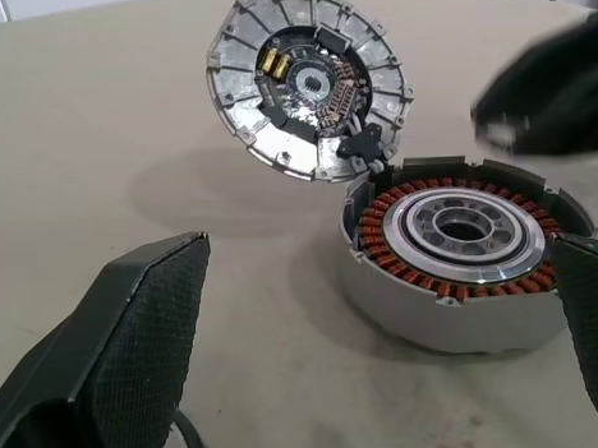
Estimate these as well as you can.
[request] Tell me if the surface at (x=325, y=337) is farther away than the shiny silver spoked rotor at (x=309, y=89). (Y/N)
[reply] N
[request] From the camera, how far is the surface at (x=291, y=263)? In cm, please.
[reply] 21.4 cm
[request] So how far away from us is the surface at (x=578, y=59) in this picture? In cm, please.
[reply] 16.1 cm
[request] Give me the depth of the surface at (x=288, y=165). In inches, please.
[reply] 7.9 in
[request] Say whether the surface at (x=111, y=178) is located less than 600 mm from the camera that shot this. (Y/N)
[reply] Y
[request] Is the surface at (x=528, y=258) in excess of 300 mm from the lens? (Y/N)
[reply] N
